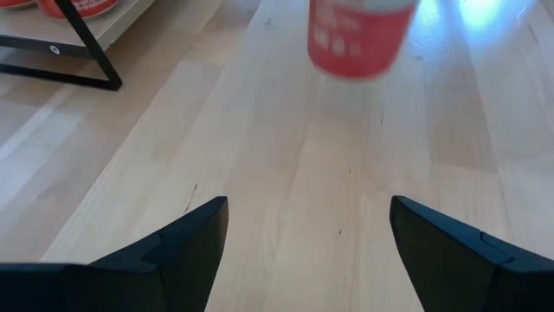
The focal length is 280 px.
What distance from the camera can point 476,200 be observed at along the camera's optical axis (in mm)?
188

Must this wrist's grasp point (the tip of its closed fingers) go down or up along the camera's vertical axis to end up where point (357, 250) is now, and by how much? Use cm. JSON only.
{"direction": "down", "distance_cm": 3.6}

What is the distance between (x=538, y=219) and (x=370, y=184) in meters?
0.11

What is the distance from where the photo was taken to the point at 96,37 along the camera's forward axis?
0.23 meters

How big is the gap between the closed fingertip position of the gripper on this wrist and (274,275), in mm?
73

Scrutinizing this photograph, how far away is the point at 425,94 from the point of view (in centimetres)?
24.7

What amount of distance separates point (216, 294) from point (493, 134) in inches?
9.24

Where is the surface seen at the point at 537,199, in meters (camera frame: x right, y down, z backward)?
(0.174, 0.027, -0.187)

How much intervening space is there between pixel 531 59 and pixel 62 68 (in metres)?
0.46

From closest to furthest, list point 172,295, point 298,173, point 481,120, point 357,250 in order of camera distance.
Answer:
1. point 172,295
2. point 357,250
3. point 298,173
4. point 481,120

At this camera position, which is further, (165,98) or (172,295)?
(165,98)

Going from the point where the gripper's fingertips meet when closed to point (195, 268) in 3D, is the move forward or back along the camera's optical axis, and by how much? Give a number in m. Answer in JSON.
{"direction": "back", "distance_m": 0.034}

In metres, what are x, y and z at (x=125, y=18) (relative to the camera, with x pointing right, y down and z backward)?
(-0.138, -0.126, -0.248)

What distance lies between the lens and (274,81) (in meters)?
0.26

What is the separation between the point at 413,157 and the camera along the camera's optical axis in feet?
0.68

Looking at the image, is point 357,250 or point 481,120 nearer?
point 357,250

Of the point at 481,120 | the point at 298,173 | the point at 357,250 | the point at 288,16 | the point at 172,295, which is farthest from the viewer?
the point at 288,16

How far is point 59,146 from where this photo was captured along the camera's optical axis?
0.22 metres

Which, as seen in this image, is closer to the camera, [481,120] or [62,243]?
[62,243]

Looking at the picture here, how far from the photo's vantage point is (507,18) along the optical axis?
1.034 feet

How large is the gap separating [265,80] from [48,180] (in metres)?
0.19

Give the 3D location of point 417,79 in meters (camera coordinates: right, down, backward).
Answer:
(0.128, -0.074, -0.258)

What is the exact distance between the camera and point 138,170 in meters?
0.21

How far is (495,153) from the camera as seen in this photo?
20.9 centimetres

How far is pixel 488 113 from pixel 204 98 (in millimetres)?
243

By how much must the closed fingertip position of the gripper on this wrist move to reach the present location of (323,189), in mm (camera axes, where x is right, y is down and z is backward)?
(20, 2, -86)

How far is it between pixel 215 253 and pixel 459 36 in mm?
337
